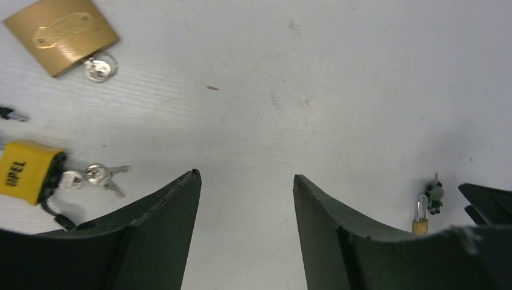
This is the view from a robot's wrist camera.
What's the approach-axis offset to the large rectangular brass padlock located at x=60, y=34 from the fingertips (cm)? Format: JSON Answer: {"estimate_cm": 12.7}
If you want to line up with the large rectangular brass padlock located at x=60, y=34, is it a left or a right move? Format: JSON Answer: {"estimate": "left"}
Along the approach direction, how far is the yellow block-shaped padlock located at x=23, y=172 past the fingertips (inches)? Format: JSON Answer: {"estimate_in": 1.3}
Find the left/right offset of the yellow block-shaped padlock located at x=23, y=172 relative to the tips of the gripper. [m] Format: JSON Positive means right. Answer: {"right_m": -0.180}
